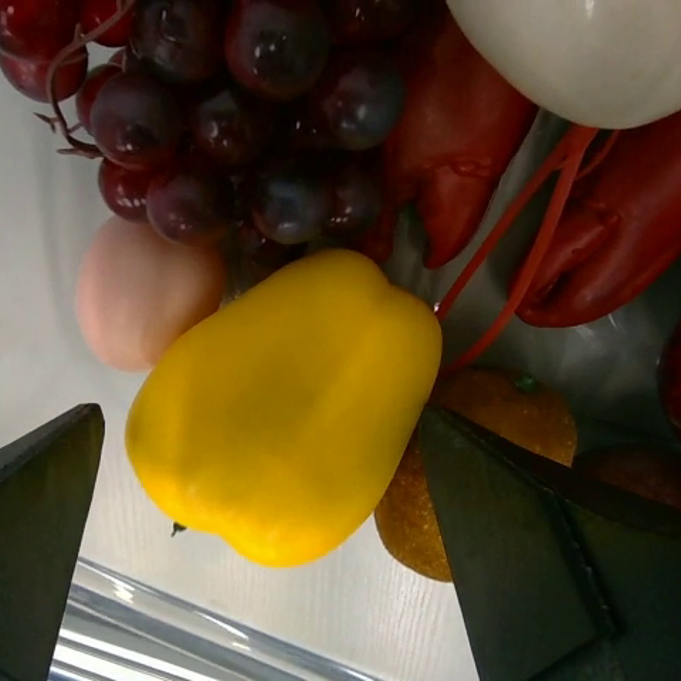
Prompt: Which would a vertical shutter slit moving right-to-left across the frame expose first, the food at (525,412) or the yellow pepper at (274,419)?
Response: the food

Prompt: Suppose someone pokes the food at (525,412) so it slides right in the picture; does it go away from the centre or toward the centre of the frame?
Response: away from the centre

